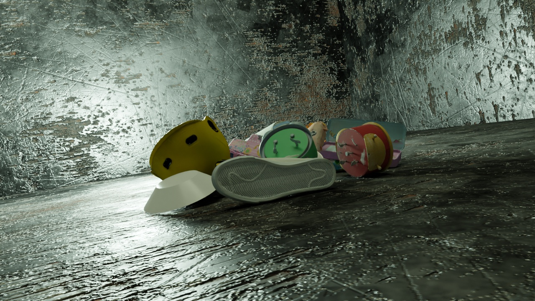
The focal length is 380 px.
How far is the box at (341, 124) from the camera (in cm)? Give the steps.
Edges: (325, 138), (405, 145)
Real span ~ 21.0 cm
Span in pixels = sqrt((405 - 325)**2 + (145 - 138)**2) = 80 px
Depth = focal length * real span / span in pixels = 380 * 21.0 / 80 = 99.8 cm
